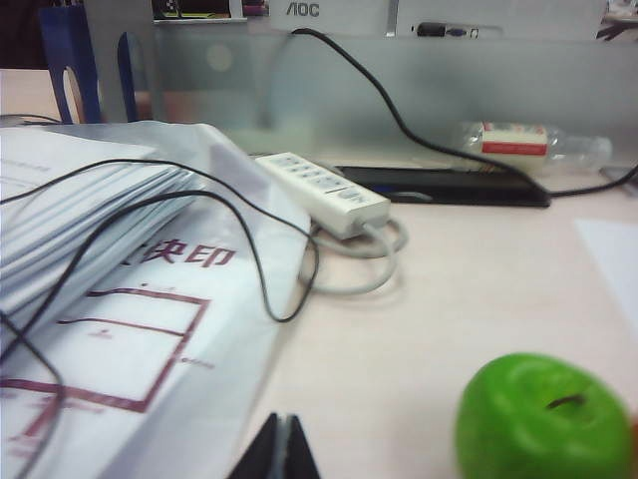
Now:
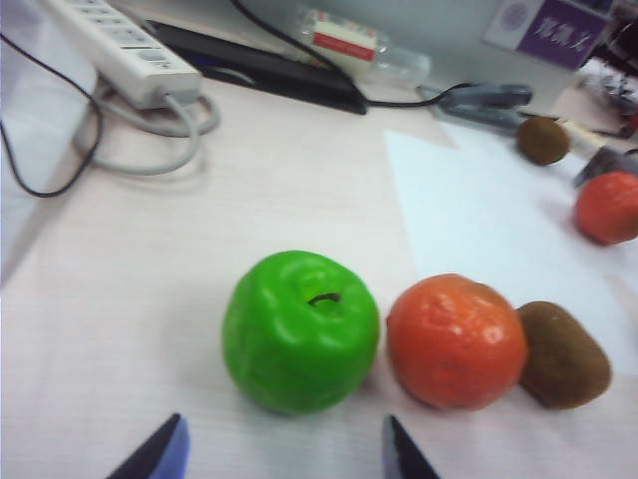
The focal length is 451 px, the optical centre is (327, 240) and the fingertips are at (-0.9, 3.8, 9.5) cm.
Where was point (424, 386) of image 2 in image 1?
out of view
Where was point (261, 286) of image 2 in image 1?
[494, 393]
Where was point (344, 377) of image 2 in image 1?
out of view
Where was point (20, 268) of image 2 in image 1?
[270, 386]
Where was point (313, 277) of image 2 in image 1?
[547, 380]
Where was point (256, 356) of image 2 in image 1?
[502, 467]
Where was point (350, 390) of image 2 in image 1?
out of view
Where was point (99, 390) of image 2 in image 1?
out of view
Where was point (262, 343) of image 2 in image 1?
[506, 453]
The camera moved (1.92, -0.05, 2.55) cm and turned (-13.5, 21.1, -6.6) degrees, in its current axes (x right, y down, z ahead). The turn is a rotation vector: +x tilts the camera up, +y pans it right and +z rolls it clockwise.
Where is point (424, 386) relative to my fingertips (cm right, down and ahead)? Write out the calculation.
Same point in image 1: out of view, so can't triangulate
Depth ~ 24.3 cm
Right of the camera = (x - centre x) * depth / focal length = (424 - 327) * 24.3 / 451 = 5.2 cm
Down from the camera = (y - centre y) * depth / focal length = (386 - 240) * 24.3 / 451 = 7.9 cm
From the fingertips = (right, down, depth) - fingertips = (5.2, 7.9, 24.3) - (-0.9, 3.8, 9.5) = (6.1, 4.1, 14.8) cm
Would closing now pinch that exact spot? no
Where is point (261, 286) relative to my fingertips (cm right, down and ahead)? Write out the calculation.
Same point in image 1: (494, 393)
Lens distortion: small
Without the rotation = (494, 393) rotated by (13.5, -21.1, 6.6) degrees = (306, 282)
Shift in x = 306 - 261 = 45 px
Pixels from centre = 306 - 327 = -21 px
Depth = (focal length * move right - pixels from centre * move ahead) / shift = (451 * 1.92 - (-21) * 2.55) / 45 = (865.92 - (-53.55)) / 45 = 919.47 / 45 = 20.4 cm
Right of the camera = (x - centre x) * depth / focal length = (261 - 327) * 20.4 / 451 = -3.0 cm
Down from the camera = (y - centre y) * depth / focal length = (286 - 240) * 20.4 / 451 = 2.1 cm
From the fingertips = (right, down, depth) - fingertips = (-3.0, 2.1, 20.4) - (-0.9, 3.8, 9.5) = (-2.1, -1.7, 10.9) cm
Would closing now pinch that exact spot? no
